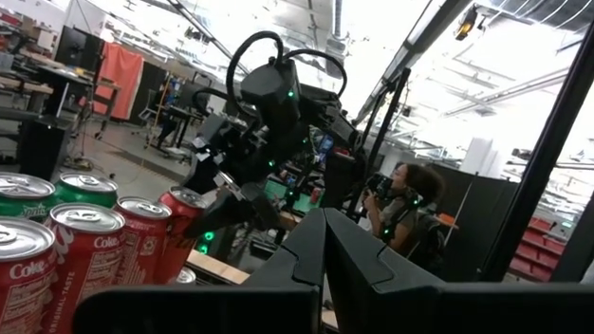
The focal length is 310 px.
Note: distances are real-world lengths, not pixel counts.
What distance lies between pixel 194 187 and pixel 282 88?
18.0cm

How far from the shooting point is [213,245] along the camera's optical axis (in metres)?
2.06

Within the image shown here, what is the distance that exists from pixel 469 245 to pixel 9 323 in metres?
3.88

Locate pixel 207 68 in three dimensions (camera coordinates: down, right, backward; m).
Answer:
(-1.684, -1.541, -5.281)

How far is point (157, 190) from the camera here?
375.9cm

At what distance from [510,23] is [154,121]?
5.11 meters

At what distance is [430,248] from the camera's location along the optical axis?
6.372 feet

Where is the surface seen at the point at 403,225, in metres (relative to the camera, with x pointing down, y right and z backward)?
(0.379, 0.691, -1.986)

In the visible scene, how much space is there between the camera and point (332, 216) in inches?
3.82

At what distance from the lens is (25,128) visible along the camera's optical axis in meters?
2.74

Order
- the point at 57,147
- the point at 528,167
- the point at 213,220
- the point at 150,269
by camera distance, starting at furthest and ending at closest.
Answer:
the point at 57,147
the point at 528,167
the point at 213,220
the point at 150,269

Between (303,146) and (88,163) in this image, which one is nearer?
(303,146)

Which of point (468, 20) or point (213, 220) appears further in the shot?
point (468, 20)

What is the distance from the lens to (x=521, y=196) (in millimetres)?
634

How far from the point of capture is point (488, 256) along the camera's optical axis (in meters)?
0.67

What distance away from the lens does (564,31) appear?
222.9 cm

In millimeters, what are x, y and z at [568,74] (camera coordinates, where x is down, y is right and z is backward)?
(-187, 551, -618)

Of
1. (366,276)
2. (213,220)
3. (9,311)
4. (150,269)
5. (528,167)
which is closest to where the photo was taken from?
(366,276)

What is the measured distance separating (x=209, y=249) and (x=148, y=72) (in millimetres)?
4275

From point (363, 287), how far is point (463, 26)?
3534mm

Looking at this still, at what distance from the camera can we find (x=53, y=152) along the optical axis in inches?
111.68

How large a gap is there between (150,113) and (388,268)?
19.204 feet

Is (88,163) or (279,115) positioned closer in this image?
(279,115)
